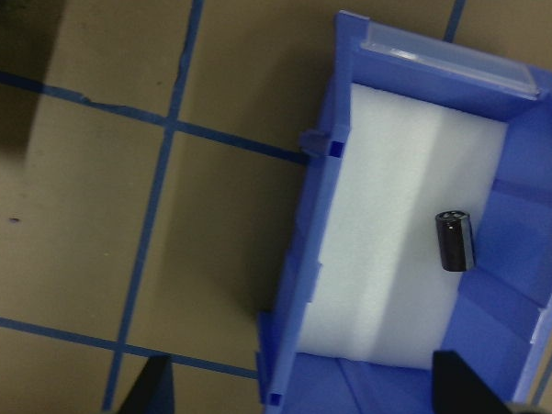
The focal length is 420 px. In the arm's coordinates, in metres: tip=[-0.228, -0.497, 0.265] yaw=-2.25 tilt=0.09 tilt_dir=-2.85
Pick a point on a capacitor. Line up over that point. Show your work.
Capacitor: at (454, 225)
Spot straight below the gripper: (259, 223)
Error right in the picture: about 0.192 m
Error up in the picture: about -0.002 m
Picture right, in the arm's axes = (cos(yaw), sin(yaw)) = (cos(-2.25), sin(-2.25)) = (-0.628, -0.778)
Picture up, in the arm's axes = (-sin(yaw), cos(yaw)) = (0.778, -0.628)
Move = error right * picture right + error up * picture up = 0.192 * (-0.628, -0.778) + (-0.002) * (0.778, -0.628) = (-0.122, -0.148) m
Goal = tip + move = (-0.228, -0.497) + (-0.122, -0.148) = (-0.350, -0.645) m
Distance to move = sqrt((-0.122)^2 + (-0.148)^2) = 0.192 m
Lined up already (within 0.02 m)? 0.192 >= 0.02, so no
